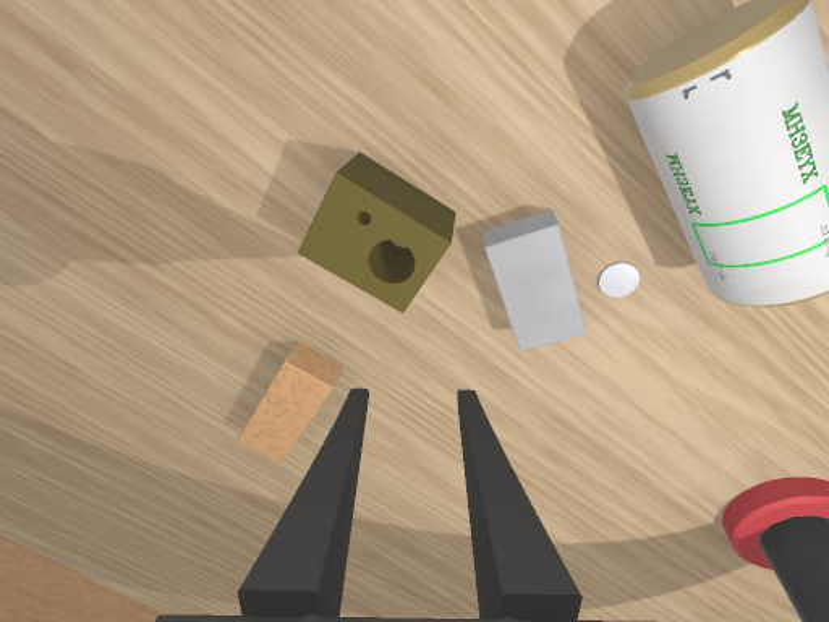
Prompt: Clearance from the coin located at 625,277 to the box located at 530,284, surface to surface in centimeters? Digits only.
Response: 1.5

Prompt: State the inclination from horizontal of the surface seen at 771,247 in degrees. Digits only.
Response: 21

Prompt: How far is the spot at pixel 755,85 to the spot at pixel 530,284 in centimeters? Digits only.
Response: 12.8

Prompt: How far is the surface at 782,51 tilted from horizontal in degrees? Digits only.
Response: 18

